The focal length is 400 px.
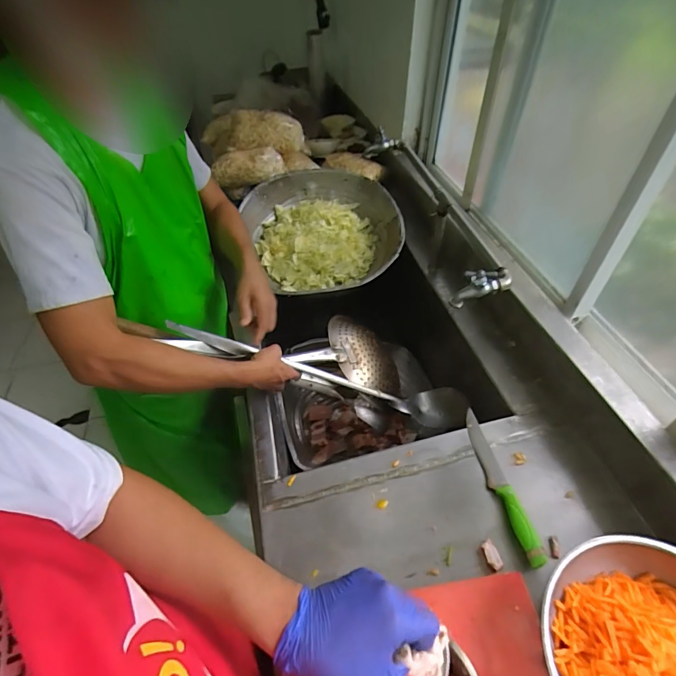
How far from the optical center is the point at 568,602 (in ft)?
1.752

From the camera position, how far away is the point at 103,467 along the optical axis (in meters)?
0.376

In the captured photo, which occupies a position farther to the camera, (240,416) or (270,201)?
(270,201)

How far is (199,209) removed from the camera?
82.3cm

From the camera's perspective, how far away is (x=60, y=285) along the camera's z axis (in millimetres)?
537

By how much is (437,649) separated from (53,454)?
0.388m

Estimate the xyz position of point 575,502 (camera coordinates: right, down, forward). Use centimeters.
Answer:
(38.6, 26.8, 65.8)

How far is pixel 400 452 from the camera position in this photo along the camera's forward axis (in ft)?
2.406

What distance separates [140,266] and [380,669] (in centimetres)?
63.6

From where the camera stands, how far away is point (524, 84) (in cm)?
92.8

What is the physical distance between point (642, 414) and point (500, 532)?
29.7cm

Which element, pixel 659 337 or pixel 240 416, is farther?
pixel 659 337

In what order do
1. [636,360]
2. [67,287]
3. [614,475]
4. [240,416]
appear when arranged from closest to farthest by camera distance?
1. [67,287]
2. [614,475]
3. [636,360]
4. [240,416]

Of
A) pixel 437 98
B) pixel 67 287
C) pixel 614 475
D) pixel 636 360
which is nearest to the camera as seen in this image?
pixel 67 287

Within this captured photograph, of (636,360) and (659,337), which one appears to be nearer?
(636,360)

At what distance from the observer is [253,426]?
0.777 meters

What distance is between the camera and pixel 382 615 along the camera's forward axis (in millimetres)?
361

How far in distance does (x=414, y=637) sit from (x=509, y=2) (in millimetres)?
1126

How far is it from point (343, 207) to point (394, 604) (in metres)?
1.156

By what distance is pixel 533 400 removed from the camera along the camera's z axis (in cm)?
79.2

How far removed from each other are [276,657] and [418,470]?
0.408 metres

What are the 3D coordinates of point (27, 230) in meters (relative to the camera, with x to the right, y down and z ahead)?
(-0.387, -0.134, 0.504)

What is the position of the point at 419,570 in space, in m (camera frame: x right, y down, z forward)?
(0.122, 0.347, 0.605)
